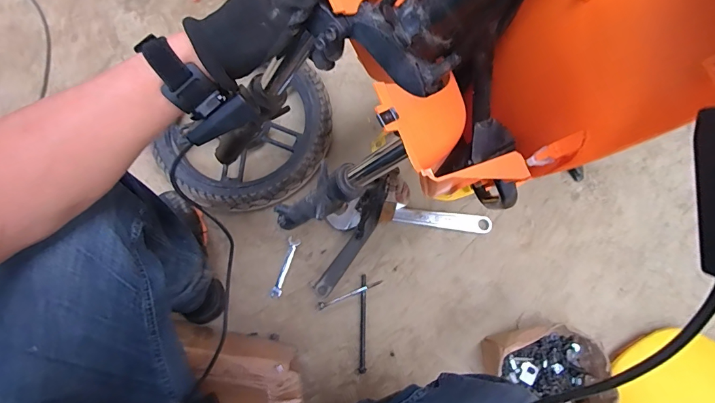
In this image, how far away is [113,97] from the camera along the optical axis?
286 millimetres

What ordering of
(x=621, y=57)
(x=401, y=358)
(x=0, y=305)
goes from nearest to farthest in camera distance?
(x=621, y=57) → (x=0, y=305) → (x=401, y=358)

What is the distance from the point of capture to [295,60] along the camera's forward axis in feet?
1.207

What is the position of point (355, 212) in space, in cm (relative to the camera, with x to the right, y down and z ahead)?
(-0.3, 2.4, 78.4)

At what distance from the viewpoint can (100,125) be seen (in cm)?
28.4

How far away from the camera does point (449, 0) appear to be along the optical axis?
0.884 feet

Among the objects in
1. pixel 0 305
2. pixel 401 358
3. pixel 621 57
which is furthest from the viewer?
pixel 401 358

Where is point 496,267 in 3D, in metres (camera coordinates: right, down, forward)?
(0.295, 0.141, 0.794)

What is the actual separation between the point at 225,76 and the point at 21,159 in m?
0.157

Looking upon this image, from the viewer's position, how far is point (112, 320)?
0.373 meters

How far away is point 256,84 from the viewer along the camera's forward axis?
41.9 cm

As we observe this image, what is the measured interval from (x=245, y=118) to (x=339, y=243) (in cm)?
47.3

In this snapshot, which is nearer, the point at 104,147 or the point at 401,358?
the point at 104,147

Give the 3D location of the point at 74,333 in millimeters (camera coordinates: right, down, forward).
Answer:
(-266, 123, 351)

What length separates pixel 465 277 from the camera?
2.591 feet

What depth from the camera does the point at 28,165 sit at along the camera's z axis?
267 mm

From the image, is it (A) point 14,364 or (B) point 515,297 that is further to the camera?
(B) point 515,297

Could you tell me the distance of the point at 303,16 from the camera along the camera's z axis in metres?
0.292

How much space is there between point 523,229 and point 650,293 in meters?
0.280

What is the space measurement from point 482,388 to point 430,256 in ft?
1.475

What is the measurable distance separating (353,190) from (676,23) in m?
0.311

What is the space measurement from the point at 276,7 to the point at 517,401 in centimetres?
38.3

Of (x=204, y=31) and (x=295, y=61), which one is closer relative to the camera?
(x=204, y=31)
